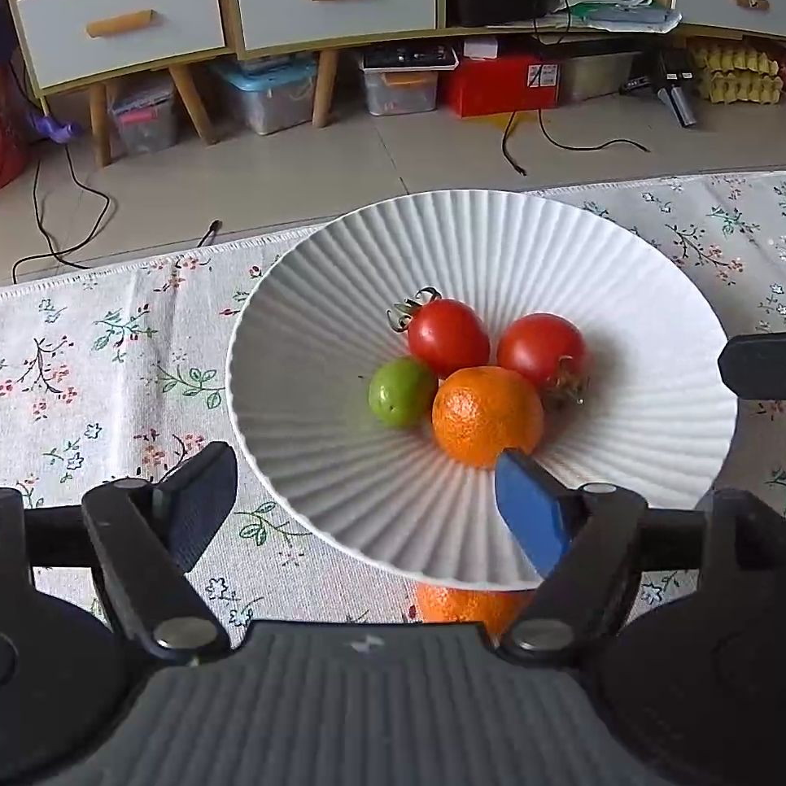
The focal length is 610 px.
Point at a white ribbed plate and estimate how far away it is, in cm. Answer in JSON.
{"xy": [373, 490], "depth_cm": 21.1}
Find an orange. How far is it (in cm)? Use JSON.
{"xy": [486, 412], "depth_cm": 21.5}
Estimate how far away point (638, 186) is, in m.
0.386
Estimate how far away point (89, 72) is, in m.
0.949
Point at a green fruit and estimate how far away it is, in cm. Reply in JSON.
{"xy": [404, 386], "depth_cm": 23.3}
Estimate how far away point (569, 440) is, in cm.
23.5
